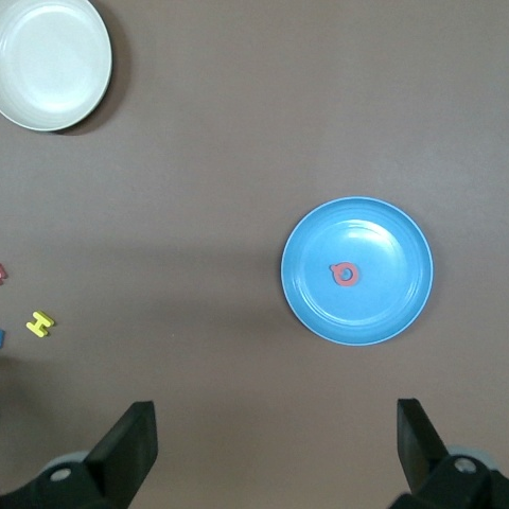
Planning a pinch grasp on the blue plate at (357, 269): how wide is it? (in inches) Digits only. 7.8
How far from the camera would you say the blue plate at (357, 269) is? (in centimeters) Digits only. 55.6
